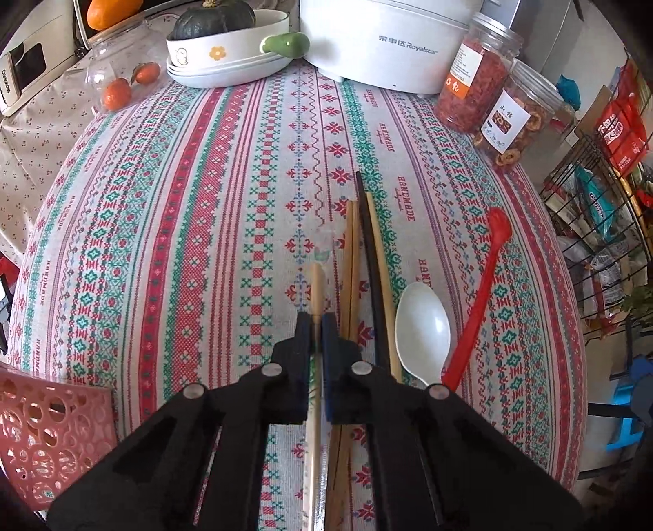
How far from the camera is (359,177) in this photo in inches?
6.97

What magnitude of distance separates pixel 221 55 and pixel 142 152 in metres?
0.12

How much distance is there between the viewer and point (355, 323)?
133mm

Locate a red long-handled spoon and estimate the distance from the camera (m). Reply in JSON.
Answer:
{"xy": [485, 283], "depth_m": 0.148}

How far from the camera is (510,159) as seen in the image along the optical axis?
189 millimetres

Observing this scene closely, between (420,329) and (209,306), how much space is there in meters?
0.12

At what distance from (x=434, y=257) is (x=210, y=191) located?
16.2cm

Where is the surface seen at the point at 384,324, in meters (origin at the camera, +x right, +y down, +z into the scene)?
(0.037, 0.036, 0.128)

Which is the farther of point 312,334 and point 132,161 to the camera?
point 132,161

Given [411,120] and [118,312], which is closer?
[118,312]

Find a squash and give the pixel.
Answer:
[212,22]

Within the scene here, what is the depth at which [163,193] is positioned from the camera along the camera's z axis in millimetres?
161

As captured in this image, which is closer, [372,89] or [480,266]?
[480,266]

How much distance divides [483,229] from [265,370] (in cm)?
19.0

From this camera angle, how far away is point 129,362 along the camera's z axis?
0.362 ft

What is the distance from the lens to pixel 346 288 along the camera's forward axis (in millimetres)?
140

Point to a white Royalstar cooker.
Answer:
(383,36)

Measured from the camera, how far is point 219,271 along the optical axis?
0.14 m

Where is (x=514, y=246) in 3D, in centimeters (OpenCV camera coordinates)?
(17.1, -0.9, 16.5)

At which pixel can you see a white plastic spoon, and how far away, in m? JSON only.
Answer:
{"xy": [422, 322], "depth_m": 0.125}

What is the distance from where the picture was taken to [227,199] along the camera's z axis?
0.530 feet

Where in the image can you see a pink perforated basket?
(49, 437)

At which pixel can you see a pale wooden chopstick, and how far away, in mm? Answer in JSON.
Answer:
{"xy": [316, 286], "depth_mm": 136}
